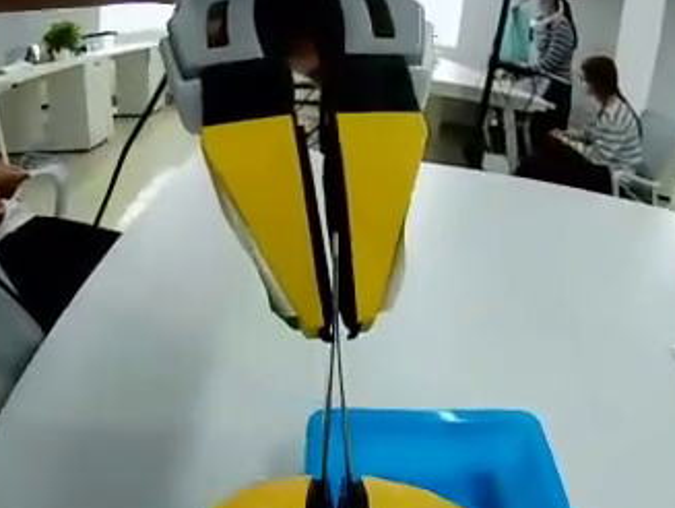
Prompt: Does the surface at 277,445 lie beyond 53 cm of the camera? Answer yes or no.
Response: No

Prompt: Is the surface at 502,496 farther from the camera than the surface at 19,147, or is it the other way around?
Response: surface at 19,147

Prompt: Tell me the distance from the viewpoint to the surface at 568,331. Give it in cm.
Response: 35.6

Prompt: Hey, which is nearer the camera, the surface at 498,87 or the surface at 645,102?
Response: surface at 498,87

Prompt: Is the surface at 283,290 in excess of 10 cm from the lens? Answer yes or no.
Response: No

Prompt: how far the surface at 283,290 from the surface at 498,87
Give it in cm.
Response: 217.0

